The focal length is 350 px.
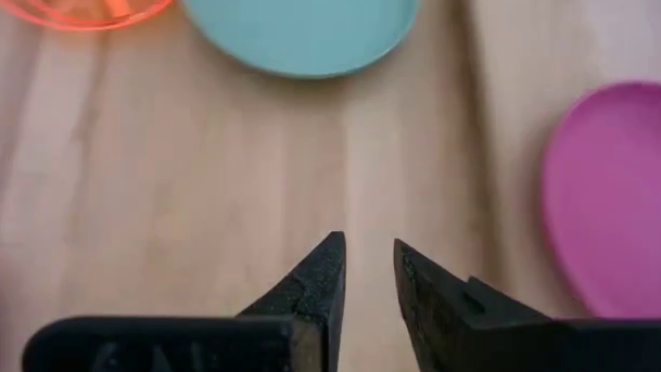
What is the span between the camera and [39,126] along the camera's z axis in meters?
0.246

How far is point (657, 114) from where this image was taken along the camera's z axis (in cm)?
25.9

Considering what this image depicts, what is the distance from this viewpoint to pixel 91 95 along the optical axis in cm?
25.7

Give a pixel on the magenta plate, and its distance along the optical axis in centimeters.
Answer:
[618, 193], 24.5 centimeters

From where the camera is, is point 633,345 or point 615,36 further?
point 615,36

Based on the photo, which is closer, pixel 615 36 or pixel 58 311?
pixel 58 311

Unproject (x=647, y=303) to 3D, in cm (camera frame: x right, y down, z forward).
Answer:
(20.2, 7.5, 22.3)

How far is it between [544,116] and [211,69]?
257 mm

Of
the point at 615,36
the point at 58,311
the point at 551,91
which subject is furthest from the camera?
the point at 615,36

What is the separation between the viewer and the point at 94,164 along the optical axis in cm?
24.4

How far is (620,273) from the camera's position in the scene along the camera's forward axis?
0.226m

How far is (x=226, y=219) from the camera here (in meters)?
0.248

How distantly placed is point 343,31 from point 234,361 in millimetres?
305

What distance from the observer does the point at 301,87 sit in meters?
0.286

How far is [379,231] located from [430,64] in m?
0.160

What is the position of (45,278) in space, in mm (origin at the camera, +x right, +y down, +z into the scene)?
(-181, 58, 220)

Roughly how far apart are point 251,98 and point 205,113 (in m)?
0.037

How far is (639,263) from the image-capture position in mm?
231
